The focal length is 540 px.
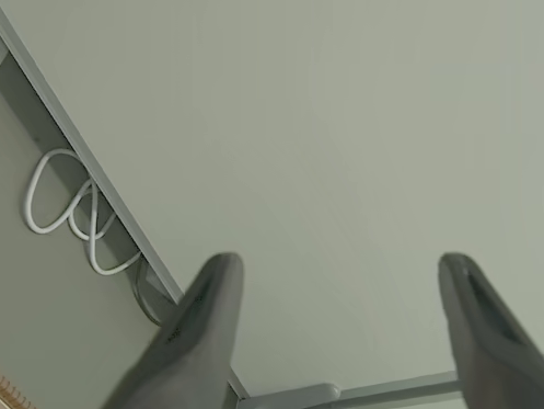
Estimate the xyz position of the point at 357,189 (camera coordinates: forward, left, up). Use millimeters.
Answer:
(709, -113, 21)

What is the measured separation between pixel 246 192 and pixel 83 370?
1.052 ft

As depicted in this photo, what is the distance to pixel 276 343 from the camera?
88.6 centimetres

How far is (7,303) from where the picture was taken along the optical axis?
67.0 centimetres

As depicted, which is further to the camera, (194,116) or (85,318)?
(85,318)

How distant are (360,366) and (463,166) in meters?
0.402

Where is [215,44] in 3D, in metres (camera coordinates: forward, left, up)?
(0.645, 0.063, 0.184)

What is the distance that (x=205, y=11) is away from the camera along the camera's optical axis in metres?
0.627

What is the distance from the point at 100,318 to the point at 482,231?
55.3 cm

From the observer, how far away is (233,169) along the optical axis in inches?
28.65

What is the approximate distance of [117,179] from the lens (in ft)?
2.525

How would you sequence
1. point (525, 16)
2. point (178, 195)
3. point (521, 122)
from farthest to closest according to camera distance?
point (178, 195) > point (521, 122) > point (525, 16)

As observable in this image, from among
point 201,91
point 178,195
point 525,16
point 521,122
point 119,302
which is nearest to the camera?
point 525,16

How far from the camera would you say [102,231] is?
0.846 m

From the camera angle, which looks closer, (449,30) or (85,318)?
(449,30)

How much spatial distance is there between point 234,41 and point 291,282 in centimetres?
35.6

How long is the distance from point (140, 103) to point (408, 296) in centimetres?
45.8

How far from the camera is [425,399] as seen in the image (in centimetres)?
90.3

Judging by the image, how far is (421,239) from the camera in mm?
732

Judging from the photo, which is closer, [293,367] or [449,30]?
[449,30]

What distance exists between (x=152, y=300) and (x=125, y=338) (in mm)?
89

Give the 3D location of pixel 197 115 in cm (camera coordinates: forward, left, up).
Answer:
(69.6, 9.0, 11.0)

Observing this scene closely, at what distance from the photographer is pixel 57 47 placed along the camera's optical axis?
26.97 inches
